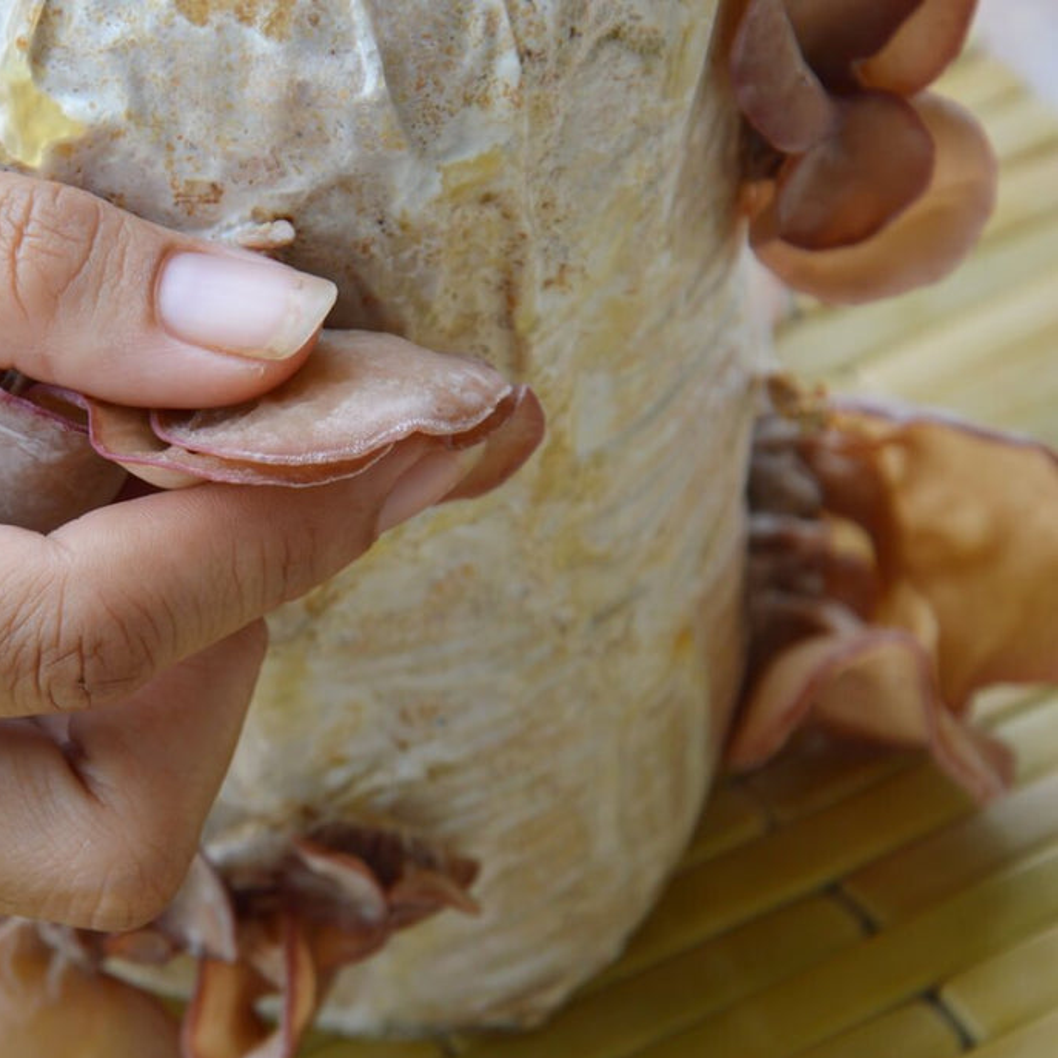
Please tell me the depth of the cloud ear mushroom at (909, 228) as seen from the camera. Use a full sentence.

By my estimate, the cloud ear mushroom at (909, 228) is 33.3cm from the camera.

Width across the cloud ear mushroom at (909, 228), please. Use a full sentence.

Side to side, the width of the cloud ear mushroom at (909, 228) is about 2.8cm.

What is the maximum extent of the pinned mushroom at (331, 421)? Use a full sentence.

Along its longest axis, the pinned mushroom at (331, 421) measures 3.8cm.

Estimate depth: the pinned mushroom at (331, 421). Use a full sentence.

The scene depth at the pinned mushroom at (331, 421) is 23.8cm.

